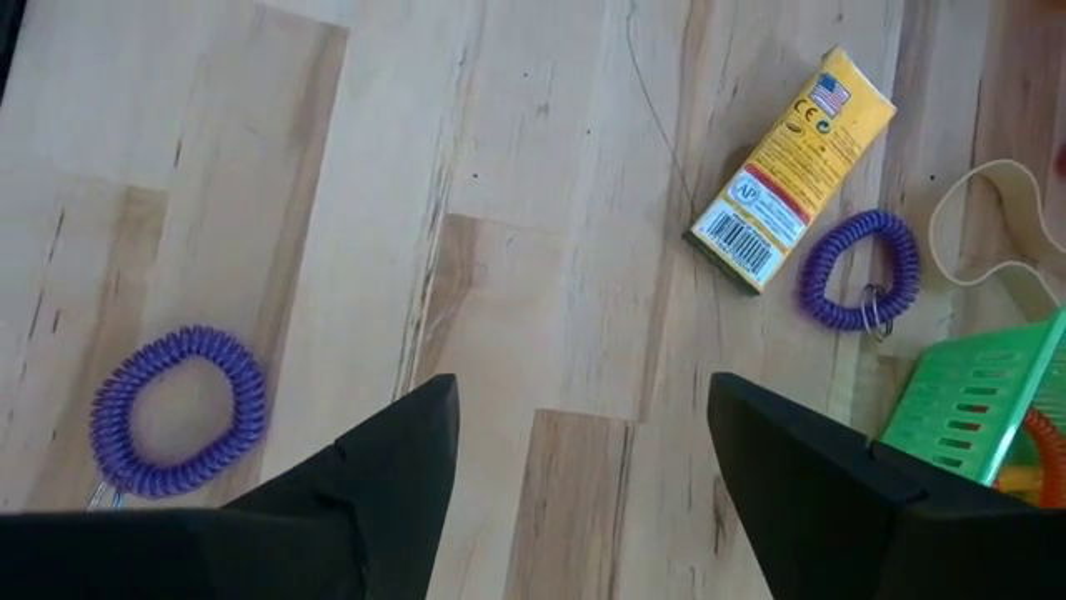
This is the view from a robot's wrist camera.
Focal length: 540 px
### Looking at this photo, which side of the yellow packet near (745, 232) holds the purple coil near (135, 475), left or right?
Left.

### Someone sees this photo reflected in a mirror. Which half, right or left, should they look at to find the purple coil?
Right.

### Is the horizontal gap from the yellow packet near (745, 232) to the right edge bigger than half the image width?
No.

